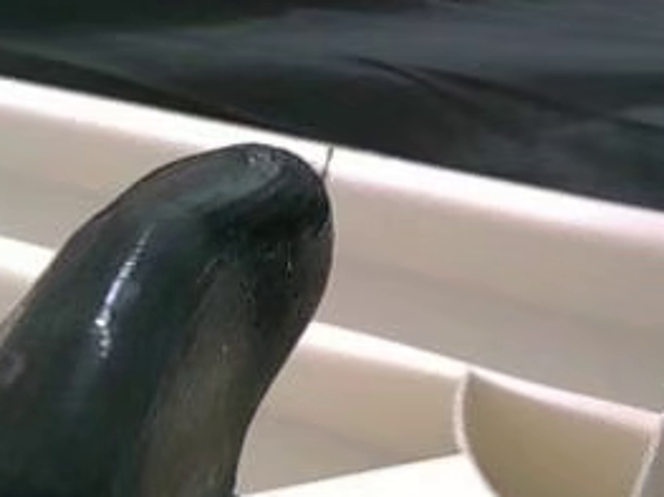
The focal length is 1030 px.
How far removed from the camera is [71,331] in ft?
0.22

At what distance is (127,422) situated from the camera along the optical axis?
0.06 meters

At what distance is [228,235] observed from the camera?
0.261 feet

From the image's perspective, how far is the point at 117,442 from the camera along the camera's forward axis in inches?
2.50

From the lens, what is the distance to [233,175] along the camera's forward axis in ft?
0.28

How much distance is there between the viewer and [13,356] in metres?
0.07

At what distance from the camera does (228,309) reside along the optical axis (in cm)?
7.8

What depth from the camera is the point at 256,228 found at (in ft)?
0.27

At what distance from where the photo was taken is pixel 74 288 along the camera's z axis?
0.233ft
